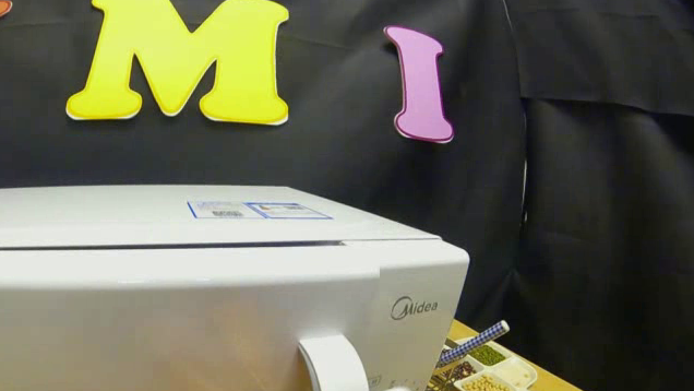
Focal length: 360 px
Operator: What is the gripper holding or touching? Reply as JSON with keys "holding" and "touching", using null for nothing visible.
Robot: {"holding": null, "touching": null}
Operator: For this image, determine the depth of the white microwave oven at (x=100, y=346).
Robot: 8.2 cm.
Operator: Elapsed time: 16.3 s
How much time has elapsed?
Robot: The elapsed time is 16.3 s.
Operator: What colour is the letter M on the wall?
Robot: The letter M is yellow.
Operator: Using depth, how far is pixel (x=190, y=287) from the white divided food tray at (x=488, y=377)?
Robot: 42.9 cm.
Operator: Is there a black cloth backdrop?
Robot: Yes, black cloth hangs in the background.
